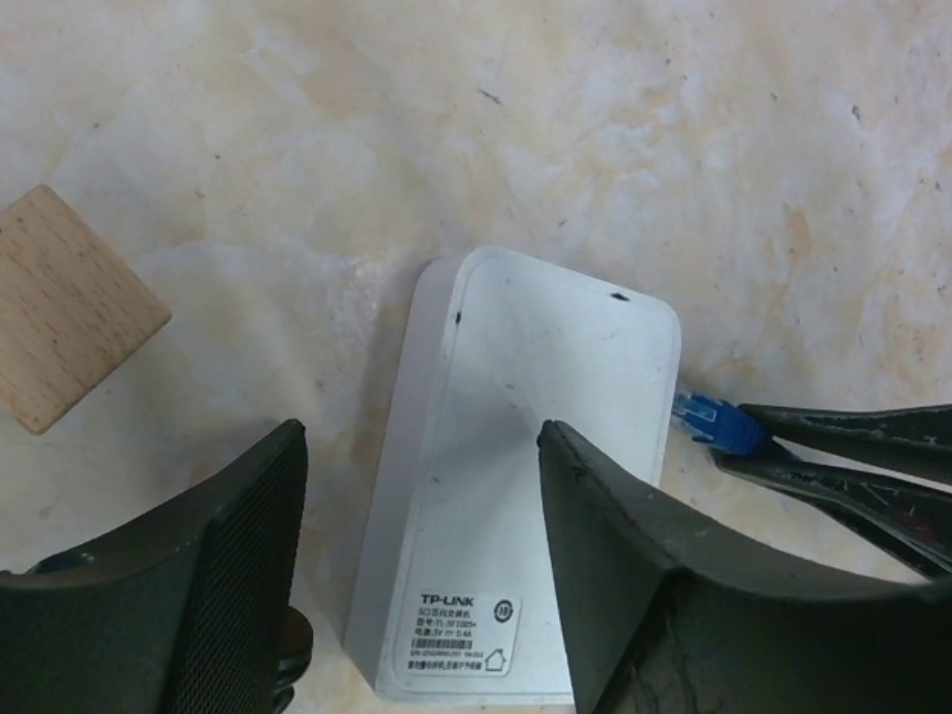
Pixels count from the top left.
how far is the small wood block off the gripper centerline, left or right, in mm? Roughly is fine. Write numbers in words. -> Left: sixty-three millimetres.
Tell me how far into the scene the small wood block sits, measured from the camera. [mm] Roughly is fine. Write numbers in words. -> One hundred five millimetres.
